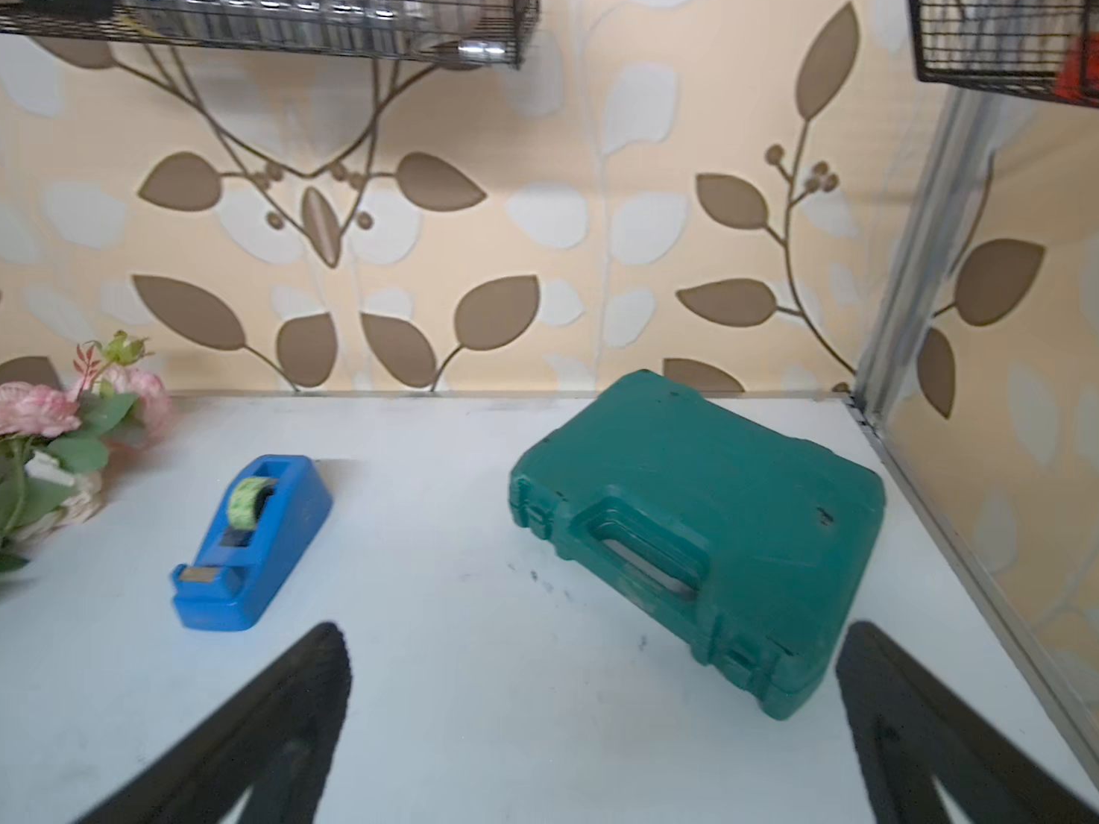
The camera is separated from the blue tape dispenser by 15.0 inches.
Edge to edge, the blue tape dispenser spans 2.6 inches.
